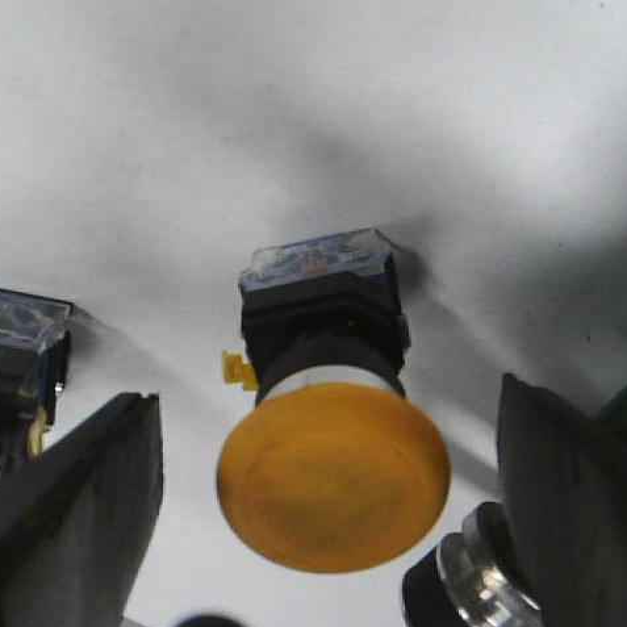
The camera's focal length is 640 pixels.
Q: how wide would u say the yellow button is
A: Approx. 37 mm
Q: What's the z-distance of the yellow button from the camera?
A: Approx. 101 mm
